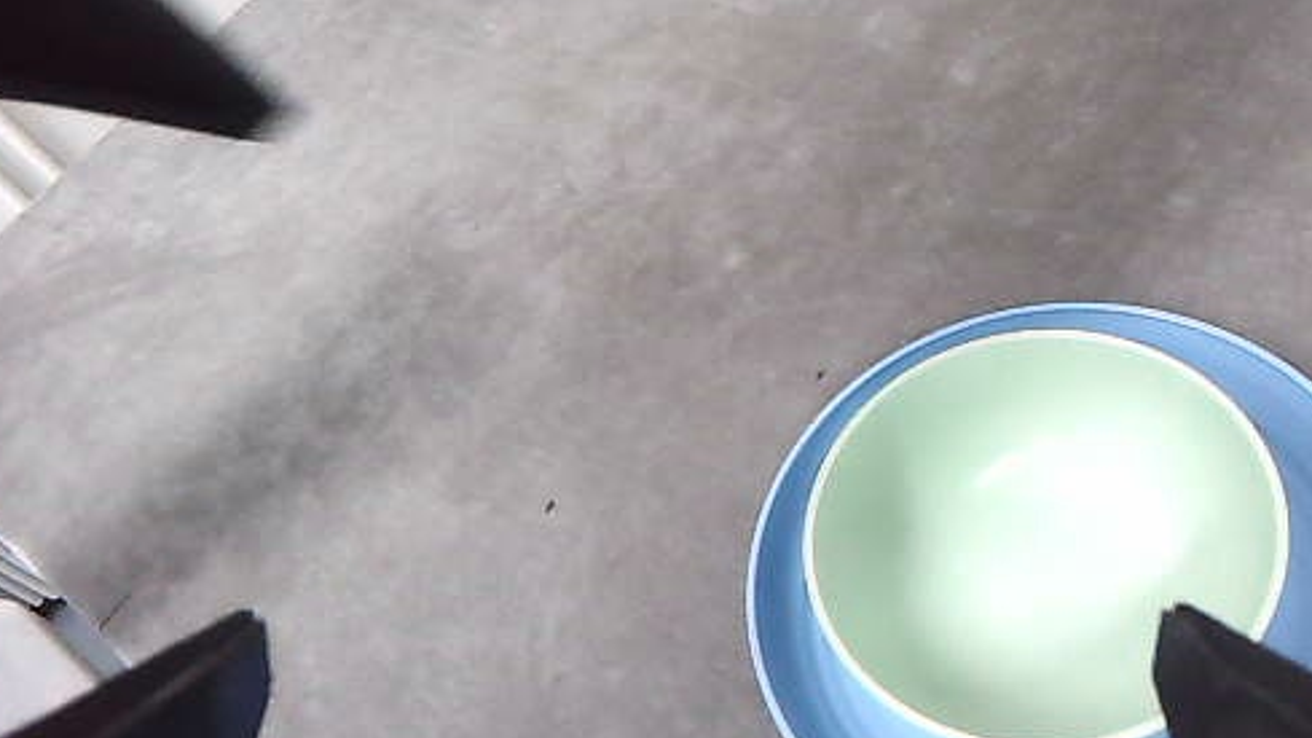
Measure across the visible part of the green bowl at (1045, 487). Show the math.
True size: about 13.8 cm
Edges: (875, 688), (1215, 384)
Size in pixels = sqrt((1215 - 875)^2 + (688 - 384)^2) = 456 px
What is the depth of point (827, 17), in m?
0.61
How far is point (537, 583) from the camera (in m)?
0.47
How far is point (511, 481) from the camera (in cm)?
50.1
